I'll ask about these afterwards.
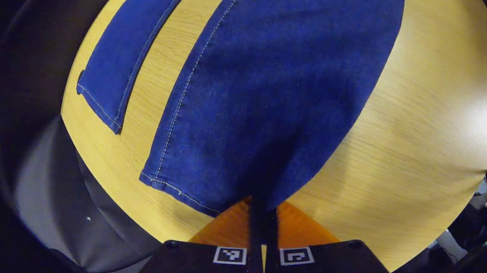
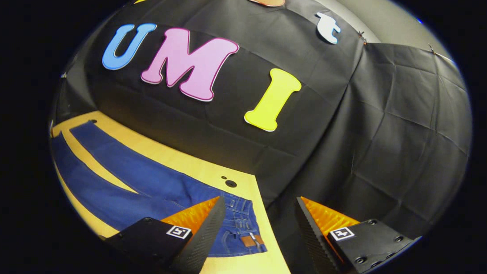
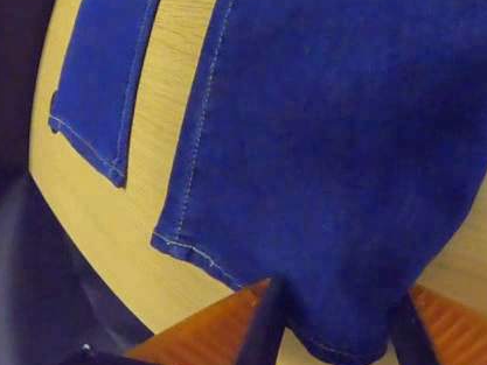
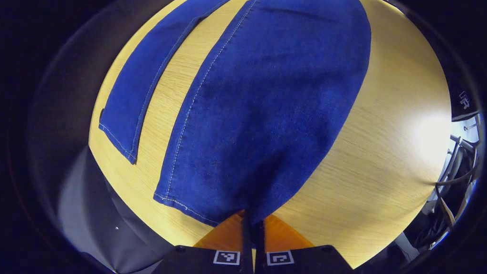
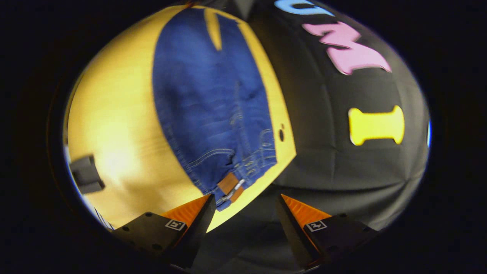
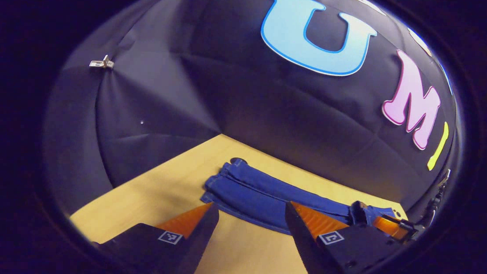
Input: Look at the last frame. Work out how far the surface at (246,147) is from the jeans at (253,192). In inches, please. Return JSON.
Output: {"answer_in": 7.1}
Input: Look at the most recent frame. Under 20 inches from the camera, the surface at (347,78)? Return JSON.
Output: {"answer": true}
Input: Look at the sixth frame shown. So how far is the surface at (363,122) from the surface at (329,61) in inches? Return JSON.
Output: {"answer_in": 8.1}
